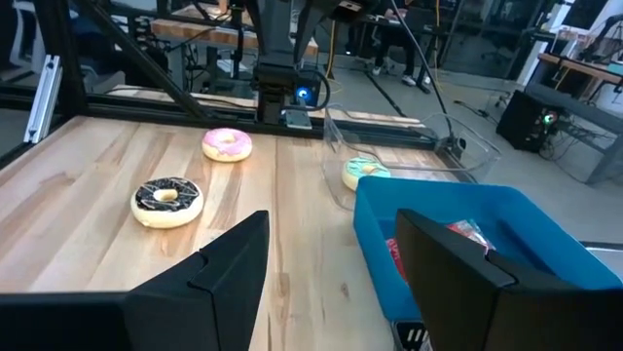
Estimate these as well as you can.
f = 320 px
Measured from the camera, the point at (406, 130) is 29 inches away.
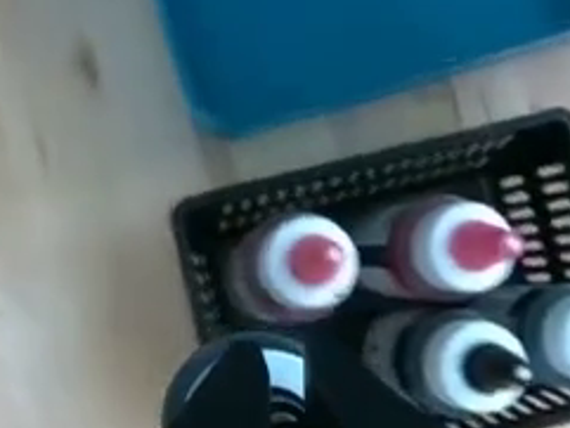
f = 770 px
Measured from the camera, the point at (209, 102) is 13 inches away.
